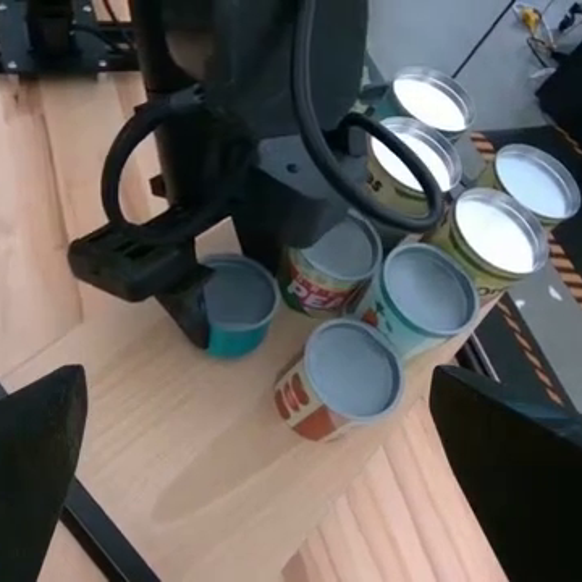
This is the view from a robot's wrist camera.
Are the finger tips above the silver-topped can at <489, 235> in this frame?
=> No.
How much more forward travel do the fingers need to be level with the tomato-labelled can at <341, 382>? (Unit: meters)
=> Around 0.178 m forward.
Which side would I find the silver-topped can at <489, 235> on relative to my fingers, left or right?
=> Right, that's it.
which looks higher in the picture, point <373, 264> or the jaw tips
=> In the picture, point <373, 264> appears higher than the jaw tips.
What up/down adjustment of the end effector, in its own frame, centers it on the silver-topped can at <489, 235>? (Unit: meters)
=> The TCP, moving up or down in the gripper frame to center on the silver-topped can at <489, 235>, needs to go 0.026 m down.
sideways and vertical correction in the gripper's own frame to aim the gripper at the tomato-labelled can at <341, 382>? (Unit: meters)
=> The gripper should go 0.063 m to the right and 0.103 m down.
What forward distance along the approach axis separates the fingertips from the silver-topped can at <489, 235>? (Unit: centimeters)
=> Still 23.3 cm.
